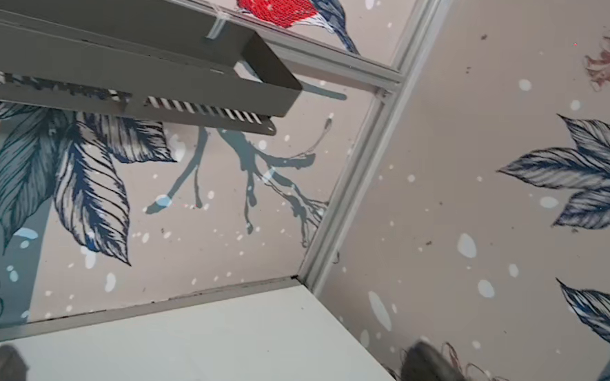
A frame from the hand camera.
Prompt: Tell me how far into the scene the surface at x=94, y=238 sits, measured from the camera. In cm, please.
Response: 61.6 cm

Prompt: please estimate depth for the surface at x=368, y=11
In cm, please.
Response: 77.7 cm

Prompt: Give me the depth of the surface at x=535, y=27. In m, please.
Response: 0.751 m

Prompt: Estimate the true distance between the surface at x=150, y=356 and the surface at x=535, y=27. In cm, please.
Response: 70.8 cm

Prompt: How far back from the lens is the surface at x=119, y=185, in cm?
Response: 60.7 cm

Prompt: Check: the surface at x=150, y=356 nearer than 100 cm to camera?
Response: Yes

